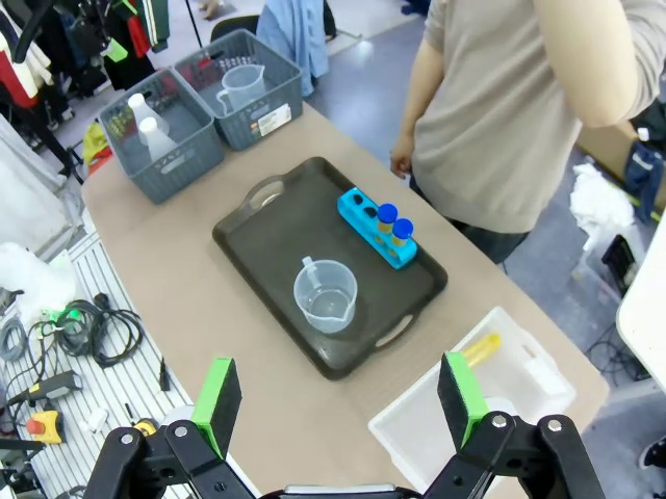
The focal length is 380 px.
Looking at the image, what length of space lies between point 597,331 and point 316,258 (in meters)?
1.539

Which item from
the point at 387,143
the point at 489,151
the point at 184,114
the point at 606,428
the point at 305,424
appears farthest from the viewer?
the point at 387,143

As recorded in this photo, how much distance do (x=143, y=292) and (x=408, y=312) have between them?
0.526 meters

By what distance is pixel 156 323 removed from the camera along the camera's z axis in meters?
0.679

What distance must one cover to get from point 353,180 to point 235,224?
0.261 m

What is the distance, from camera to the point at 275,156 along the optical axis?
83.1cm

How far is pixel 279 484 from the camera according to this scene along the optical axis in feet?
1.796

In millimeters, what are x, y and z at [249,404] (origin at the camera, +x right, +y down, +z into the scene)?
(-146, 257, 609)

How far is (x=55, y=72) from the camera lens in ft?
4.344

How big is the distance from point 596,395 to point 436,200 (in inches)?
21.79

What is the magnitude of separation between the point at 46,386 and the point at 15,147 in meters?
1.608

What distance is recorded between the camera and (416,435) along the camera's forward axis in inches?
22.65

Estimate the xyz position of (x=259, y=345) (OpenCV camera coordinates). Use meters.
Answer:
(-0.132, 0.158, 0.652)

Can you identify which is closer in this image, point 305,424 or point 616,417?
point 305,424

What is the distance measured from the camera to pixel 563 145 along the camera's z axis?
1.865ft

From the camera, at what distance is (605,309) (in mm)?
1511

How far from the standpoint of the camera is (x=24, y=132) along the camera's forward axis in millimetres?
2146

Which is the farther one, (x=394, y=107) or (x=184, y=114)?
(x=394, y=107)

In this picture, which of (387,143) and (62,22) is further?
(387,143)

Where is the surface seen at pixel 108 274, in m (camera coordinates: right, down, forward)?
(-0.594, 0.049, 0.877)

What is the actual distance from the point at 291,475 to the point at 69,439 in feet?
2.018

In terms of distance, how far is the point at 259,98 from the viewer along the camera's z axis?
0.741 m

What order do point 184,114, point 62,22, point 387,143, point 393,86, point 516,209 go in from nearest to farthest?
1. point 516,209
2. point 184,114
3. point 62,22
4. point 387,143
5. point 393,86
